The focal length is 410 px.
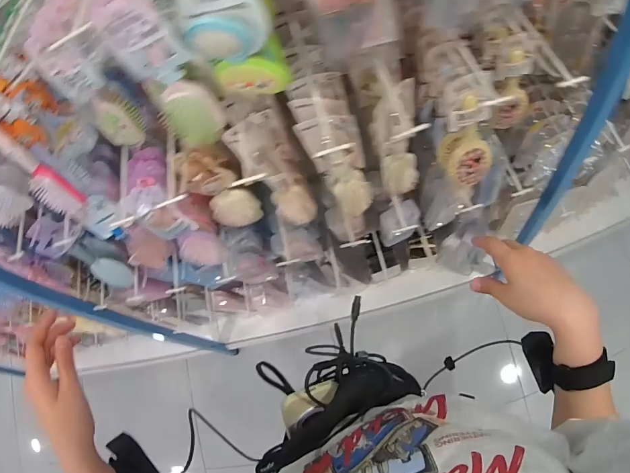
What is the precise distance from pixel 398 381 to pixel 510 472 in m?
0.285

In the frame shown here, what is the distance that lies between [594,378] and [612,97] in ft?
1.179

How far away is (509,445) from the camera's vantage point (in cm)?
25.0

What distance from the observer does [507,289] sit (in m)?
0.372

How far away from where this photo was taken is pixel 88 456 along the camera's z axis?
0.990ft

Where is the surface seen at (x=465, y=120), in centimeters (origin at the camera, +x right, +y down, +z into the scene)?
(21.2, -15.9, 53.5)

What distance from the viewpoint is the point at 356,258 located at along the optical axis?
1176mm

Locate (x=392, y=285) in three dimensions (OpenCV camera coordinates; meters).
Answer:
(0.258, 0.166, 1.362)

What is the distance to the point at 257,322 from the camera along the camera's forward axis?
138.0 centimetres

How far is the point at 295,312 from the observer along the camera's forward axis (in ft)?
4.558

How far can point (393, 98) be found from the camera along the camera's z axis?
0.503 m

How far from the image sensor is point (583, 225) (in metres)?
1.170

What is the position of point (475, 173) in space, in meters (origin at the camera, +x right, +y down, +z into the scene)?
(0.267, -0.100, 0.640)

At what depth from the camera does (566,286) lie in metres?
0.335
